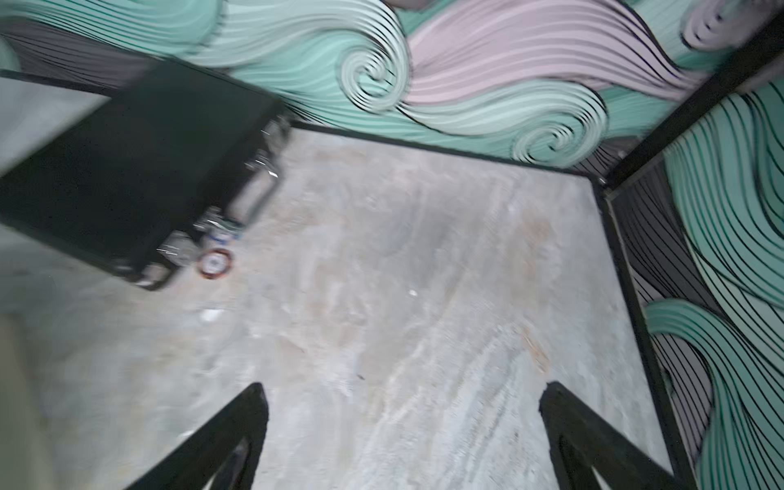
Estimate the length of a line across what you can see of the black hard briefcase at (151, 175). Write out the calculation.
Physical size ~ 22.2 cm
Edge pixels: (101, 106), (199, 242)
Size in pixels = sqrt((199 - 101)**2 + (242 - 106)**2) = 168 px
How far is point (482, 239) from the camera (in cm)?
44.4
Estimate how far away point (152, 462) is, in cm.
25.9
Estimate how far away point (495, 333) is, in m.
0.37
